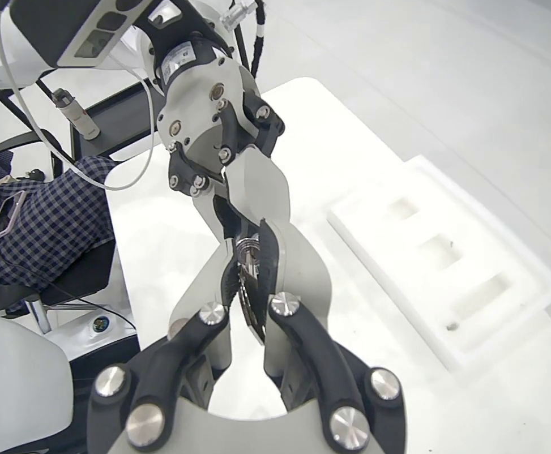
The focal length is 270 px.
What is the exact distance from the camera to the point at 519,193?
1113 millimetres

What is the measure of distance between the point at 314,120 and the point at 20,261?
775mm

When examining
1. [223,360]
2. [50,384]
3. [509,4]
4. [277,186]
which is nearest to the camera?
[223,360]

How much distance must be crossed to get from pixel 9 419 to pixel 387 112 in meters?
1.663

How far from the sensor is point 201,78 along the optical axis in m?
0.185

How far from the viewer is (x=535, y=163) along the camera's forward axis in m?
1.164

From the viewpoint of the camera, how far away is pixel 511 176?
1.151 m

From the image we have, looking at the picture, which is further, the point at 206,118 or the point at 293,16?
the point at 293,16

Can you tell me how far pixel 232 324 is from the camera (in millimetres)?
450

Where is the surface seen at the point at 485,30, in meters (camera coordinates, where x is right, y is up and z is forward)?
(1.264, 1.182, 1.625)

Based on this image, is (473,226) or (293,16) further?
(293,16)

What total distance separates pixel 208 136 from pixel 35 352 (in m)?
0.437

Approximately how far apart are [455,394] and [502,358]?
8.9 centimetres

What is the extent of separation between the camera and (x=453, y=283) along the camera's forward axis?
1.334ft

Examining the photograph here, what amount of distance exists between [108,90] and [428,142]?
2.134 meters

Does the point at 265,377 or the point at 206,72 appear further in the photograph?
the point at 265,377

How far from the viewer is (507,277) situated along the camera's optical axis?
0.397 meters

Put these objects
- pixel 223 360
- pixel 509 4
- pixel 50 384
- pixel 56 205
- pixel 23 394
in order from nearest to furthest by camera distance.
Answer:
pixel 223 360, pixel 23 394, pixel 50 384, pixel 56 205, pixel 509 4

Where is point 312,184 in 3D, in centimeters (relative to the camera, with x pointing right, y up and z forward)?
(7.1, 8.5, 56.3)

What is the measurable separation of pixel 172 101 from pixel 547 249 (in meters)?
1.363

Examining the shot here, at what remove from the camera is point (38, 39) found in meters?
0.108

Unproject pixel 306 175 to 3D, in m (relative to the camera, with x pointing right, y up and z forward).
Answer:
(0.059, 0.107, 0.576)

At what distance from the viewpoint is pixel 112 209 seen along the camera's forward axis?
600 millimetres
